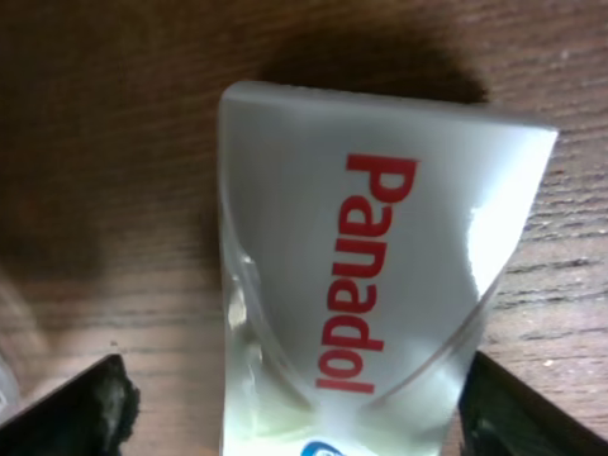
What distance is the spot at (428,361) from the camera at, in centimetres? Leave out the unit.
8.0
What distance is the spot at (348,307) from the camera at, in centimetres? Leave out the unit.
7.5
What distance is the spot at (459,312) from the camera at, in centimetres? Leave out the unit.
7.6
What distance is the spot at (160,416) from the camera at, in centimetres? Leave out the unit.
13.2
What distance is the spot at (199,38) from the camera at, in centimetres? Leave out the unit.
8.3
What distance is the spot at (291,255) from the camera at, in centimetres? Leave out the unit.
7.2
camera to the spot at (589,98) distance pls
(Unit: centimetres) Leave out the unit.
8.4
